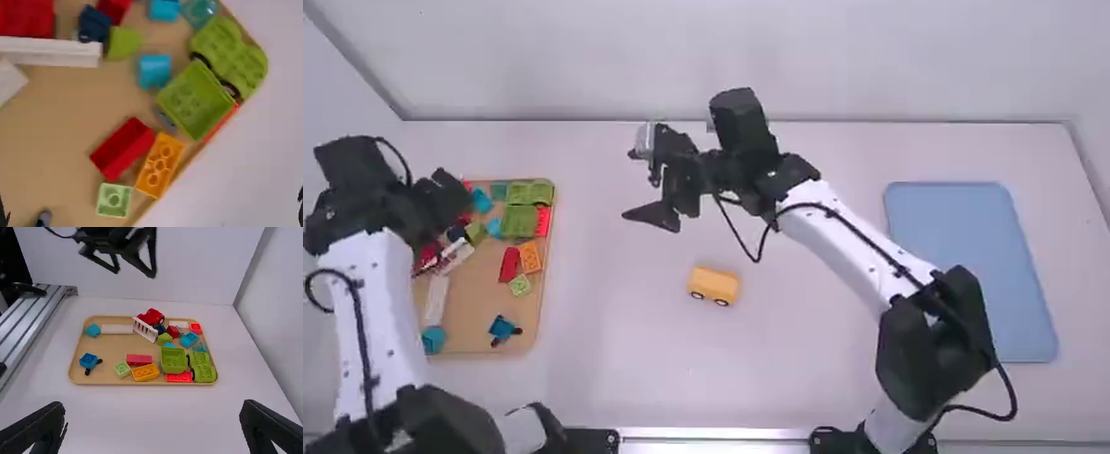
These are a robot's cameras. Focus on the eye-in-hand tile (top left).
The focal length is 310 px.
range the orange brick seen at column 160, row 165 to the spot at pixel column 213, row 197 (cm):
9
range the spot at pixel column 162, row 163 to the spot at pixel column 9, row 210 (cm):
16
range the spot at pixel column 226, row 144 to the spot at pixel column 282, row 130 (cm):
8
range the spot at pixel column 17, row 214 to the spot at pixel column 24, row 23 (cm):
19
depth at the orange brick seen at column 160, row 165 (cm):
33
